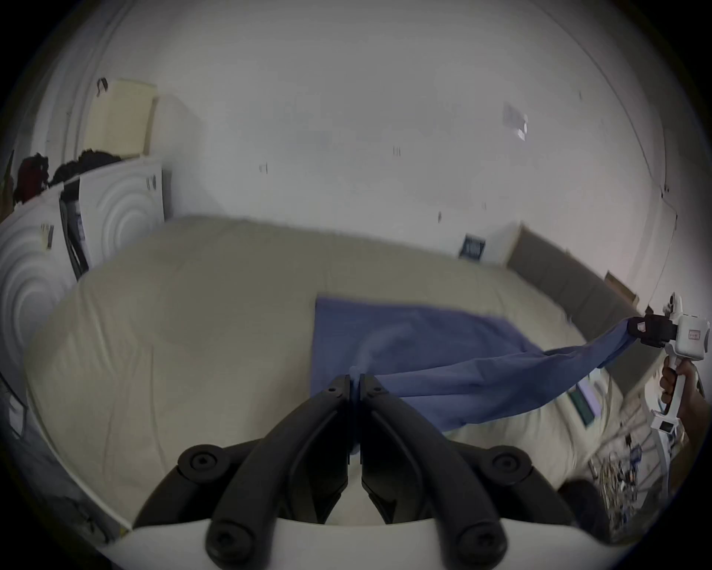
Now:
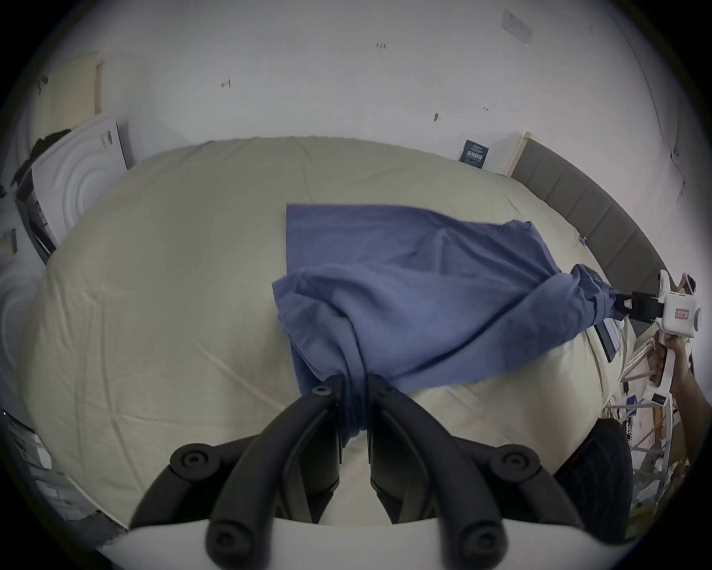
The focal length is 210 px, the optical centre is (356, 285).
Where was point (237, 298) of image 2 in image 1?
[268, 367]
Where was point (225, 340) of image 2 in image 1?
[257, 397]
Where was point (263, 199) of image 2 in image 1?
[289, 289]
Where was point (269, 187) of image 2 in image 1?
[294, 277]
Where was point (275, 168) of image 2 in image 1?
[300, 259]
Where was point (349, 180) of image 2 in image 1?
[360, 279]
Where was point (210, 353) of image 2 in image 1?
[244, 404]
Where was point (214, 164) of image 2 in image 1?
[247, 242]
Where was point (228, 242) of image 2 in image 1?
[261, 321]
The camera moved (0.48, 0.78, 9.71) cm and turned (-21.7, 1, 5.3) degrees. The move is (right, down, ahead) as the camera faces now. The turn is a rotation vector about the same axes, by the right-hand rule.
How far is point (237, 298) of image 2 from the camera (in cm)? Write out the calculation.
In image 1: (268, 367)
Lens distortion: too large to triangulate
Estimated depth ~ 22.3 cm
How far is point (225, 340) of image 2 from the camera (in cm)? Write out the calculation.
In image 1: (257, 397)
Lens distortion: too large to triangulate
Estimated depth ~ 19.0 cm
